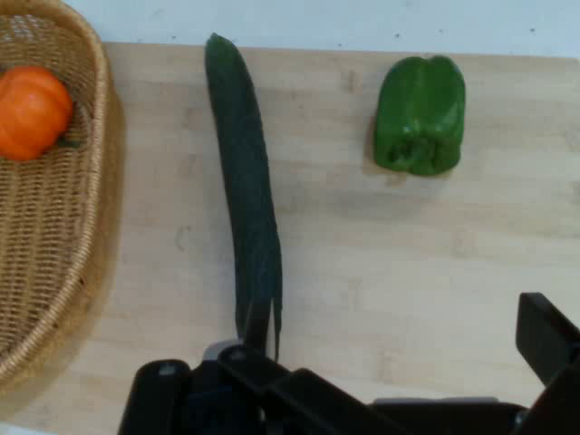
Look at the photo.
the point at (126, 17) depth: 0.58 meters.
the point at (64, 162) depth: 0.48 meters.
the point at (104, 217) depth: 0.43 meters.
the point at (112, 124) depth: 0.44 meters.
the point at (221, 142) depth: 0.45 meters.
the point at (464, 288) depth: 0.40 meters.
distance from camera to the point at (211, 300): 0.43 meters.
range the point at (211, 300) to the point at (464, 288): 0.19 meters.
